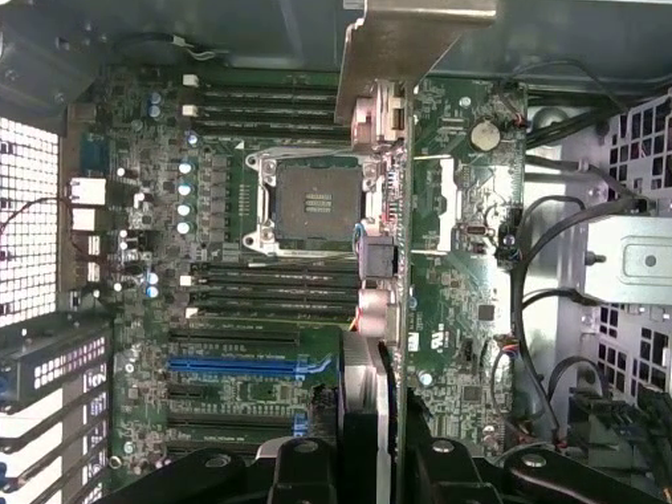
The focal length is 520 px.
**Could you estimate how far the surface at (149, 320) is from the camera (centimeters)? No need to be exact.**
37cm

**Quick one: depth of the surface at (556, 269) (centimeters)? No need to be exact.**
38cm

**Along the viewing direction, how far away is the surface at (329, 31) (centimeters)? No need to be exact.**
29cm

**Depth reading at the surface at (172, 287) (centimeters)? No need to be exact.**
37cm

